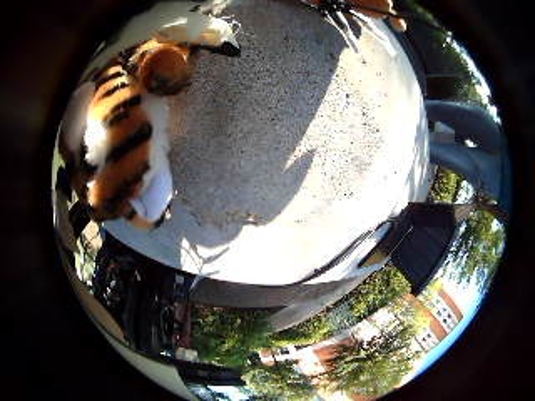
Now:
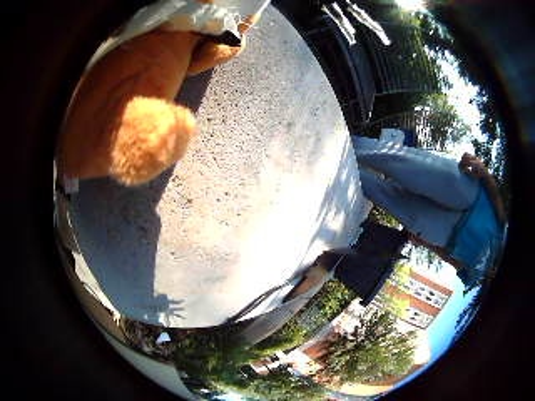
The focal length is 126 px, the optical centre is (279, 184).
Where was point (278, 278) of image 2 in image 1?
[381, 213]
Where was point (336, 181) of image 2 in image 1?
[420, 124]
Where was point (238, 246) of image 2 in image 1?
[383, 128]
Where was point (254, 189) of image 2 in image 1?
[391, 84]
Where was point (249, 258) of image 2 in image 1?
[384, 152]
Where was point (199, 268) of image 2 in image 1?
[357, 134]
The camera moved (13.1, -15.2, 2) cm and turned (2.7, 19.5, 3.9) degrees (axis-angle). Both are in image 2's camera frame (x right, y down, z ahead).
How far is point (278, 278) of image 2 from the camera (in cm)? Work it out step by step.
Same point in image 1: (381, 213)
Lens distortion: too large to triangulate
Estimated depth ~ 24.2 cm
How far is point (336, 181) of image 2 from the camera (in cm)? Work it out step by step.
Same point in image 1: (420, 124)
Lens distortion: too large to triangulate
Estimated depth ~ 26.7 cm
